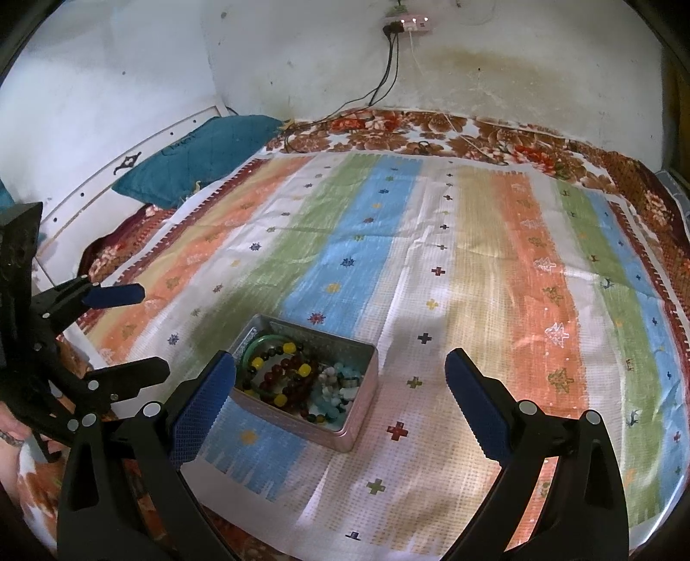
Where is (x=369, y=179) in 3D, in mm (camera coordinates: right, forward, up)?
(60, 611, 251)

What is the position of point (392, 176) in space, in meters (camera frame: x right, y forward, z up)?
(0.117, 0.609, 0.260)

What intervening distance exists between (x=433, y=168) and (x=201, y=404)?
27.71 inches

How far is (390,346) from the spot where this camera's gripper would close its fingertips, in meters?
0.185

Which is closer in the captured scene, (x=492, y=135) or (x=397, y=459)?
(x=397, y=459)

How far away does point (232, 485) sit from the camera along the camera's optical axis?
7.47 inches

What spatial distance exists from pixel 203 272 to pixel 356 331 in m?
0.314

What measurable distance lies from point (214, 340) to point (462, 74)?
106.3 cm

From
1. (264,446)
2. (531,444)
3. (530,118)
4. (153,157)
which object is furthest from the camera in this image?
(153,157)

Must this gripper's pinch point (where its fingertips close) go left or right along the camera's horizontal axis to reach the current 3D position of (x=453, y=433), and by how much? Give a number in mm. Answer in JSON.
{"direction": "right", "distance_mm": 105}

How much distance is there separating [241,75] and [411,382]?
1406 millimetres

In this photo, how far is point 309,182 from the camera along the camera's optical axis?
64.1 centimetres

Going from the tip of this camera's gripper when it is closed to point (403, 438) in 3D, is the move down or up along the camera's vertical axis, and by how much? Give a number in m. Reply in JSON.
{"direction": "down", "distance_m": 0.112}

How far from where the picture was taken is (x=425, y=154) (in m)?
0.700

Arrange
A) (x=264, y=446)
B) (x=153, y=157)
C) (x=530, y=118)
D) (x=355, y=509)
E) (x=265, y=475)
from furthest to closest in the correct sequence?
1. (x=153, y=157)
2. (x=530, y=118)
3. (x=264, y=446)
4. (x=265, y=475)
5. (x=355, y=509)

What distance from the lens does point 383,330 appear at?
31.9 cm

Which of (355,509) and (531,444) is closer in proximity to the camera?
(531,444)

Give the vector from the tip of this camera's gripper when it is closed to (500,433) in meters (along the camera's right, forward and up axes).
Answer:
(0.047, -0.068, -0.010)

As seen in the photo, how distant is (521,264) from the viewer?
13.94 inches

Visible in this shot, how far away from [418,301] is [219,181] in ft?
2.541

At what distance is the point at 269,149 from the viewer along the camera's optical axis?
2.997ft

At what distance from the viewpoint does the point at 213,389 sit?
8.6 centimetres

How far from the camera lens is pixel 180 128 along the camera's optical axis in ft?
2.899

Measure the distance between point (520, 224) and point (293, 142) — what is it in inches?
32.86

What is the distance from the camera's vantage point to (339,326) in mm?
336

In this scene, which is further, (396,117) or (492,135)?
(396,117)

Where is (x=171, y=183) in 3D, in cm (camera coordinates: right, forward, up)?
(-57.4, 70.1, 32.8)
